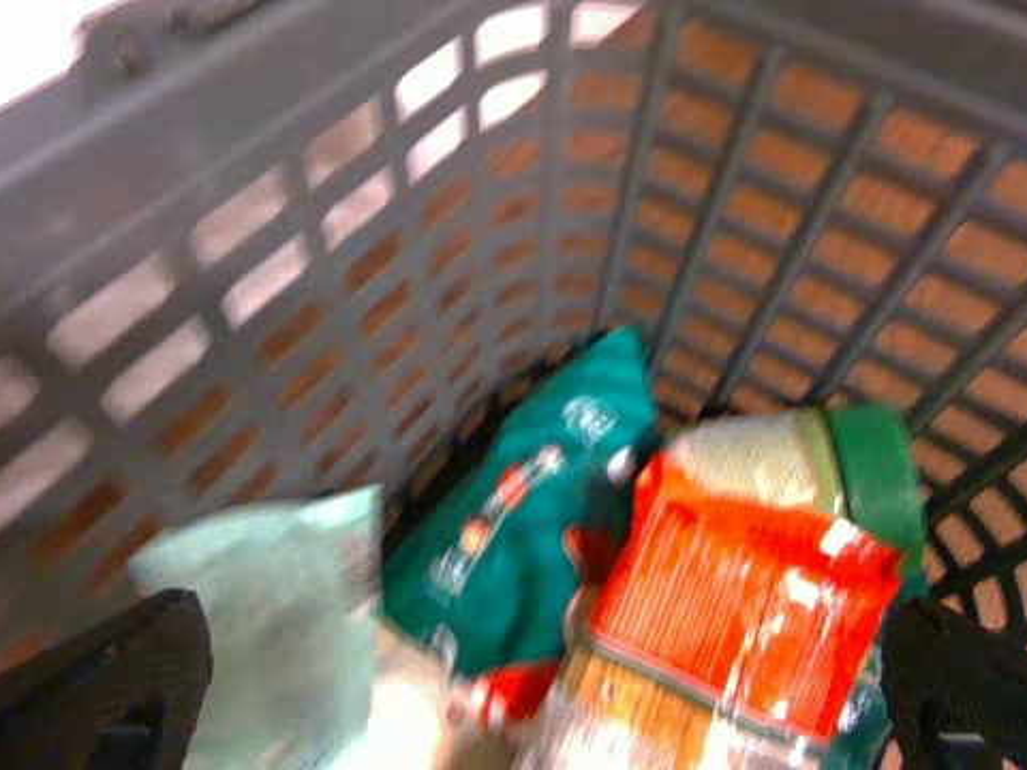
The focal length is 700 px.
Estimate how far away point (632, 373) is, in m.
0.302
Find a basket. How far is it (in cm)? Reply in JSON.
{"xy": [227, 274], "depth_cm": 17.7}
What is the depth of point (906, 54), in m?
0.193
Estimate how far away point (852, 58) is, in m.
0.201
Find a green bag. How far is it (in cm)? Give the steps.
Pixel: (484, 574)
Opposite edges: (443, 657), (649, 394)
Span in the image = √((649 − 443)² + (657 − 394)²) = 334 px
Real span ≈ 13.2 cm
Depth = focal length × real span / span in the image = 700 × 13.2 / 334 = 27.7 cm
